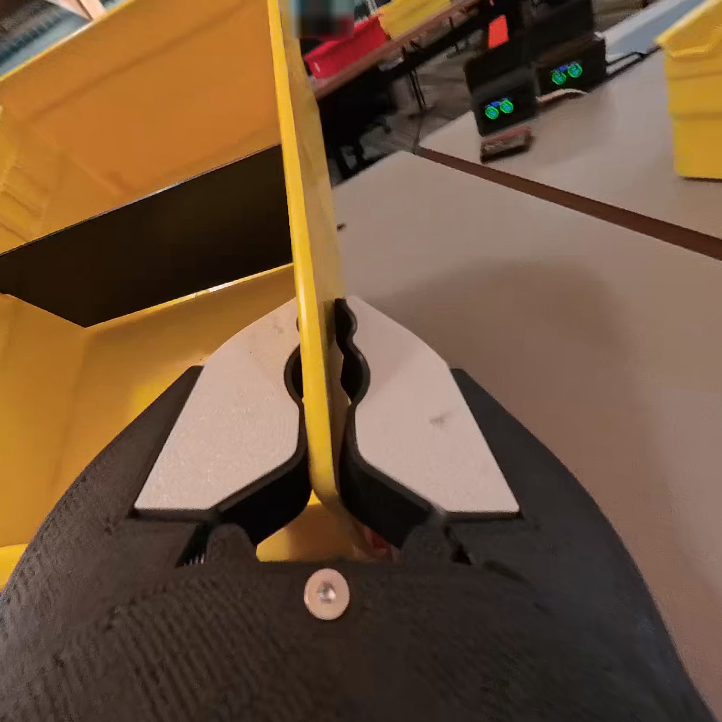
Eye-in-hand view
How far away from the viewer does the surface at column 546, row 66 sit?
Answer:
It's roughly 0.480 metres from the lens.
How far away from the viewer does the surface at column 37, row 161 sit?
Answer:
It's roughly 0.225 metres from the lens.
How far away from the viewer does the surface at column 448, row 387 sit?
Answer:
It's roughly 0.092 metres from the lens.
How far away from the viewer does the surface at column 138, row 527 sit?
Answer:
It's roughly 0.061 metres from the lens.
